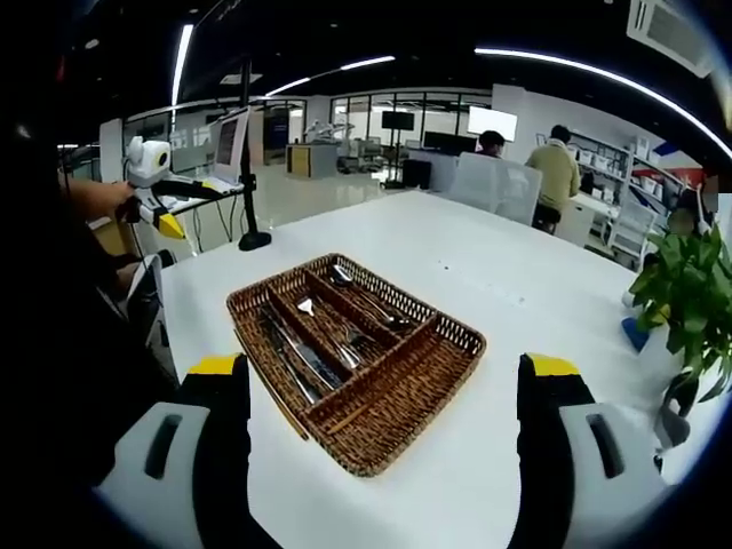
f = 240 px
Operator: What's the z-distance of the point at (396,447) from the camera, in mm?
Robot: 176 mm
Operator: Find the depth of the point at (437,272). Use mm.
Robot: 560 mm
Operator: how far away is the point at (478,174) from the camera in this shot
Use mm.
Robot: 1086 mm
